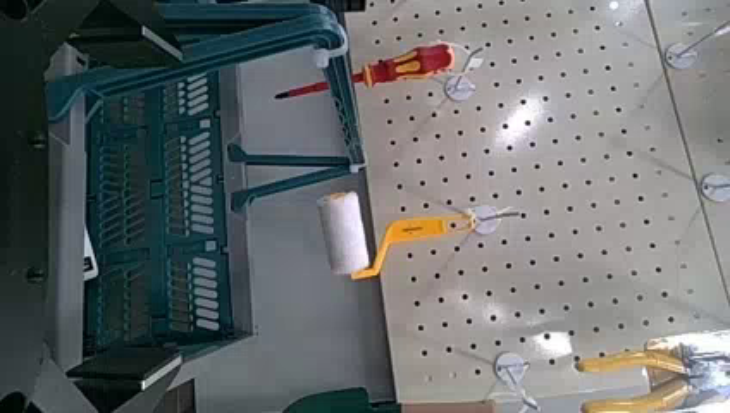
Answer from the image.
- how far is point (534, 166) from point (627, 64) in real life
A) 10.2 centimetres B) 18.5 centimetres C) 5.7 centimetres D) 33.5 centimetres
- B
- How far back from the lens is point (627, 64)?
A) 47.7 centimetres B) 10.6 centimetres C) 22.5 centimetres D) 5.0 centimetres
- A
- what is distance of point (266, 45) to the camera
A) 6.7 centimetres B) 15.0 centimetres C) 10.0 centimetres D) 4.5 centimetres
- B
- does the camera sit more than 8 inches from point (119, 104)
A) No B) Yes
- B
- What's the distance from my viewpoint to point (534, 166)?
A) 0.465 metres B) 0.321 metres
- A
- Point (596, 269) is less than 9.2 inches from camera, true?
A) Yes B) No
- B
